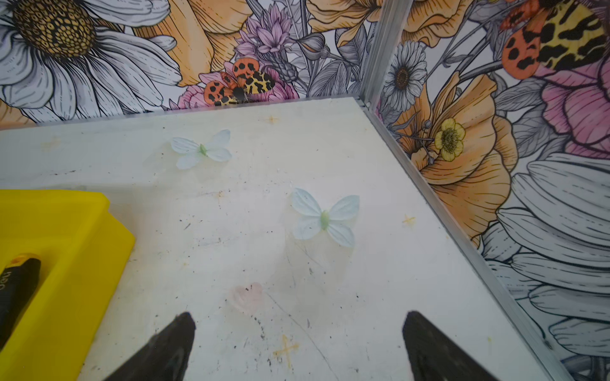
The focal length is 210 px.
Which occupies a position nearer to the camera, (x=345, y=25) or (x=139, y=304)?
(x=139, y=304)

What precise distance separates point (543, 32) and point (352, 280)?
0.336 metres

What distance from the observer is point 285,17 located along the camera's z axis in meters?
0.394

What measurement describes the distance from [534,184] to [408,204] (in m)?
0.142

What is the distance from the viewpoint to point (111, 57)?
0.371m

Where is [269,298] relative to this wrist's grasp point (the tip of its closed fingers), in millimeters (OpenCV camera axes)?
(-32, 54, 149)

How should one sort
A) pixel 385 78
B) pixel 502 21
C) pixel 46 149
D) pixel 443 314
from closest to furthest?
pixel 443 314 → pixel 502 21 → pixel 46 149 → pixel 385 78

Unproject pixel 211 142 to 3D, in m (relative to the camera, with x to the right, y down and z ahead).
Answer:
(-0.159, -0.098, 0.386)

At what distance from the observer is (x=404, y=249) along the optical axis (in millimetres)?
288

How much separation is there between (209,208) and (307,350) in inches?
8.28

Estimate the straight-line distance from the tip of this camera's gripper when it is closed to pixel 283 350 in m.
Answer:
0.154

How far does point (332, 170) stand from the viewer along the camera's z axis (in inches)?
14.36

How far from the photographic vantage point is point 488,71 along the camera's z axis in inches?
11.45

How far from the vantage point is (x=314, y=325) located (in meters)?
0.231

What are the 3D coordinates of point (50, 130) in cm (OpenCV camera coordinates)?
(-44.5, -12.0, 38.1)

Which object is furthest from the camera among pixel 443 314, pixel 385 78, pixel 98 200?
pixel 385 78

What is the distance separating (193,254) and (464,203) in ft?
1.395

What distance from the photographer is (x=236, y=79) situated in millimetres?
452

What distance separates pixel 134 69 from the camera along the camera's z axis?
1.284 ft

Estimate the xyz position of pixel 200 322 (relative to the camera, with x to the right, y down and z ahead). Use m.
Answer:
(-0.105, 0.121, 0.226)

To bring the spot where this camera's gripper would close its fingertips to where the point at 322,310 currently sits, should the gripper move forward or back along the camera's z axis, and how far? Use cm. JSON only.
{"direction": "forward", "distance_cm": 14.6}

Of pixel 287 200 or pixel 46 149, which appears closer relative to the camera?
pixel 287 200

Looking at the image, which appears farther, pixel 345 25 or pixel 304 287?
pixel 345 25

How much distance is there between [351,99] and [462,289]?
15.94 inches

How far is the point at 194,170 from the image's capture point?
347 millimetres

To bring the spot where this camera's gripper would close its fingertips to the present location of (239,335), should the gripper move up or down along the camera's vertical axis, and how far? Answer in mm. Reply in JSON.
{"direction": "down", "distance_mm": 81}

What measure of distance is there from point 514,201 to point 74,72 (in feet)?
2.373
